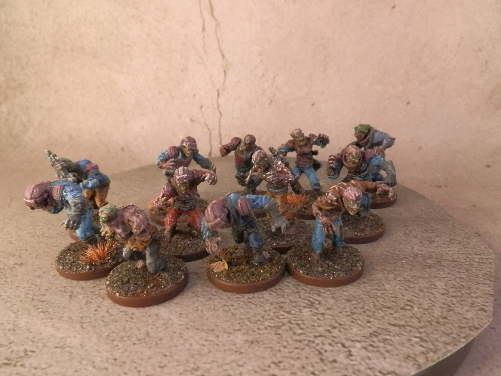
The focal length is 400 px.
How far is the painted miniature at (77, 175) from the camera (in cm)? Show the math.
Opposite edges: (45, 151), (107, 203)
Physical size ≈ 3.4 cm
Size in the image = √((107 − 45)² + (203 − 151)²) = 81 px
Depth = focal length × physical size / size in the image = 400 × 3.4 / 81 = 16.8 cm
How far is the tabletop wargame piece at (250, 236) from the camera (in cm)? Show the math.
Opposite edges: (247, 194), (247, 293)
Physical size ≈ 3.1 cm
Size in the image = 293 − 194 = 99 px
Depth = focal length × physical size / size in the image = 400 × 3.1 / 99 = 12.5 cm
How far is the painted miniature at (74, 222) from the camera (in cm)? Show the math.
Opposite edges: (50, 181), (97, 278)
Physical size ≈ 3.6 cm
Size in the image = √((97 − 50)² + (278 − 181)²) = 108 px
Depth = focal length × physical size / size in the image = 400 × 3.6 / 108 = 13.3 cm
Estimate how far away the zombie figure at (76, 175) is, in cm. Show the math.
Opposite edges: (45, 152), (107, 203)
Physical size ≈ 3.4 cm
Size in the image = √((107 − 45)² + (203 − 152)²) = 80 px
Depth = focal length × physical size / size in the image = 400 × 3.4 / 80 = 17.0 cm
